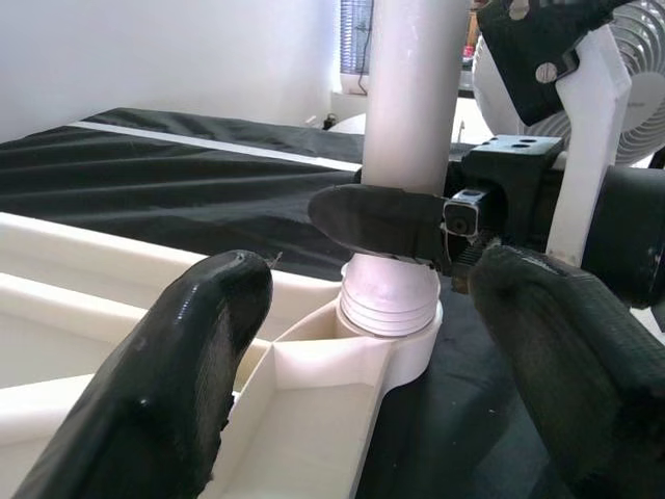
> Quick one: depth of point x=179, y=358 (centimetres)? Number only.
6.1
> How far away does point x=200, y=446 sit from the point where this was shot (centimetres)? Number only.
6.3
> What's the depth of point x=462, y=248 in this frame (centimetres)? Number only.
13.8
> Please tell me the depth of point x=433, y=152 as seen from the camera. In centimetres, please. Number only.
16.4
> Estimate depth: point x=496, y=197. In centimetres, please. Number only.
13.7
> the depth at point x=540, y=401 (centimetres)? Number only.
7.2
